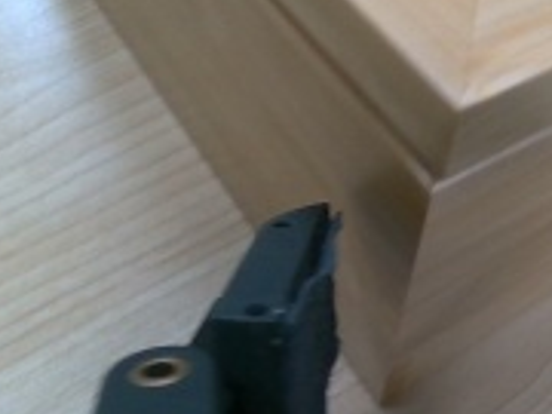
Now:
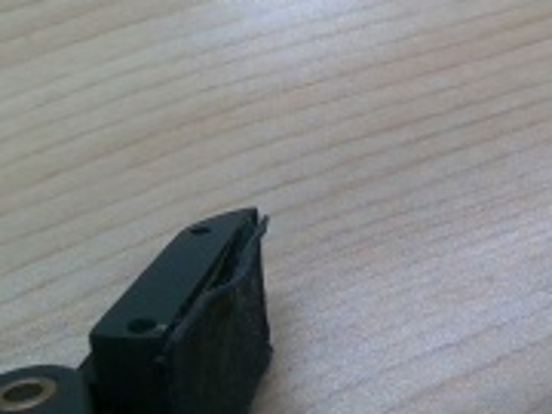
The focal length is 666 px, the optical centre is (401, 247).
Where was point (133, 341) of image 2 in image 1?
on the gripper
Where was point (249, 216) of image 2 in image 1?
on the gripper
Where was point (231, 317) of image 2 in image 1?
on the gripper
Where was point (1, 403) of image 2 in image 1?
on the gripper
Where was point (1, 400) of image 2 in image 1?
on the gripper
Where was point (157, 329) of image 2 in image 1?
on the gripper
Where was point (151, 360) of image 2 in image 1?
on the gripper
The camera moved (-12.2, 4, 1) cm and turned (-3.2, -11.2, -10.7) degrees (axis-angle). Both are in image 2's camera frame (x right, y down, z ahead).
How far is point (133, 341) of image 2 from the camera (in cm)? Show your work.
In image 1: it moves with the camera, so can't triangulate
Depth by eye ≈ 6.4 cm
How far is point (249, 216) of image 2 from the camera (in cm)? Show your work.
In image 1: it moves with the camera, so can't triangulate
Depth by eye ≈ 9.2 cm
